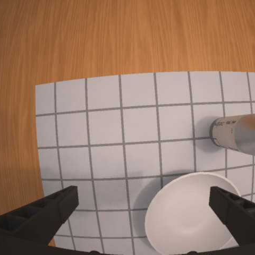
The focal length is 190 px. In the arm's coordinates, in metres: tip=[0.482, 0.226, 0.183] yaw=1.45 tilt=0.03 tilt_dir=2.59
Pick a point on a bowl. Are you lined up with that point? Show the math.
Bowl: at (187, 216)
Spot straight below the gripper: (142, 163)
Error right in the picture: about 0.074 m
Error up in the picture: about -0.091 m
Picture right, in the arm's axes = (cos(yaw), sin(yaw)) = (cos(1.45), sin(1.45)) = (0.121, 0.993)
Picture up, in the arm's axes = (-sin(yaw), cos(yaw)) = (-0.993, 0.121)
Move = error right * picture right + error up * picture up = 0.074 * (0.121, 0.993) + (-0.091) * (-0.993, 0.121) = (0.099, 0.062) m
Goal = tip + move = (0.482, 0.226) + (0.099, 0.062) = (0.581, 0.288) m
Distance to move = sqrt(0.099^2 + 0.062^2) = 0.117 m
Lined up (within 0.02 m)? 0.117 >= 0.02, so no
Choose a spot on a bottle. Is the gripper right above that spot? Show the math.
Bottle: at (252, 134)
Spot straight below the gripper: (142, 163)
Error right in the picture: about 0.112 m
Error up in the picture: about 0.049 m
Picture right, in the arm's axes = (cos(yaw), sin(yaw)) = (cos(1.45), sin(1.45)) = (0.121, 0.993)
Picture up, in the arm's axes = (-sin(yaw), cos(yaw)) = (-0.993, 0.121)
Move = error right * picture right + error up * picture up = 0.112 * (0.121, 0.993) + 0.049 * (-0.993, 0.121) = (-0.035, 0.117) m
Goal = tip + move = (0.482, 0.226) + (-0.035, 0.117) = (0.447, 0.343) m
Distance to move = sqrt((-0.035)^2 + 0.117^2) = 0.122 m
Lined up (within 0.02 m)? 0.122 >= 0.02, so no
